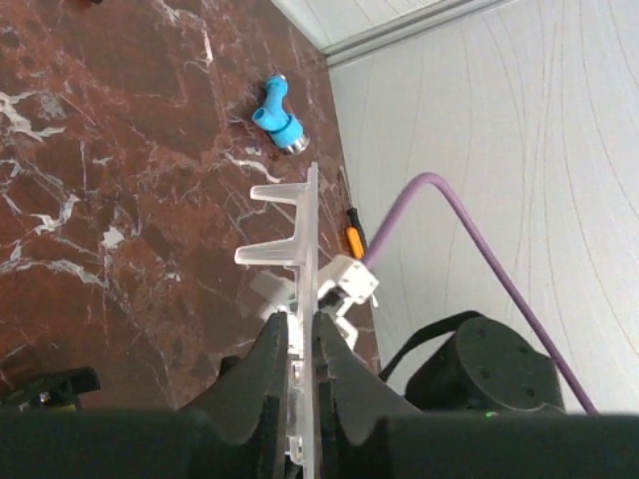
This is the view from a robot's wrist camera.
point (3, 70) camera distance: 30.4 centimetres
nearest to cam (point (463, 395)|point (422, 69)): point (463, 395)
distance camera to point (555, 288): 75.3 centimetres
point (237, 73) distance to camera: 57.8 centimetres
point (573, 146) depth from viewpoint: 76.0 centimetres
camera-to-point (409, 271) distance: 82.6 centimetres
